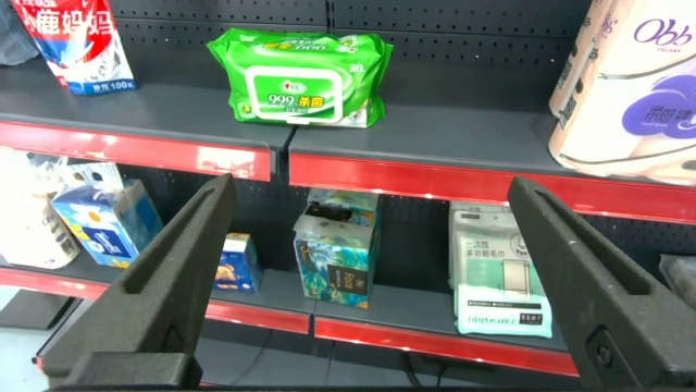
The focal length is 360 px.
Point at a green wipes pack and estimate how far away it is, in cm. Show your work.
Location: (306, 76)
Opposite edges: (228, 75), (380, 81)
Size in the image = sqrt((380 - 228)^2 + (81 - 75)^2) = 152 px
True size ≈ 18.4 cm
Distance = focal length * true size / size in the image = 360 * 18.4 / 152 = 43.6 cm
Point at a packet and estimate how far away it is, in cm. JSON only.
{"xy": [71, 26], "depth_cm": 48.9}
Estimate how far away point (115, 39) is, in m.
0.504
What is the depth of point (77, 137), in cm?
47.2
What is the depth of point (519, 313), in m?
0.669
